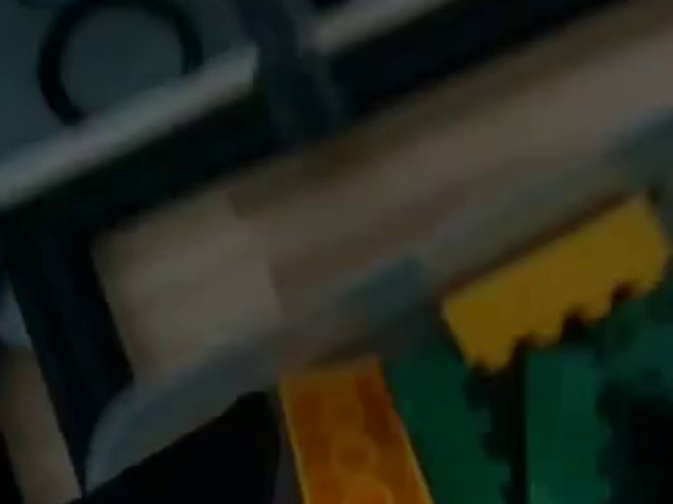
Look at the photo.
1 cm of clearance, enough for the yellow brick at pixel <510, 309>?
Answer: nope
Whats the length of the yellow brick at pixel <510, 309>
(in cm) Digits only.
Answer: 6.3
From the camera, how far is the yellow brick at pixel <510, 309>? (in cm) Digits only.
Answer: 18.5
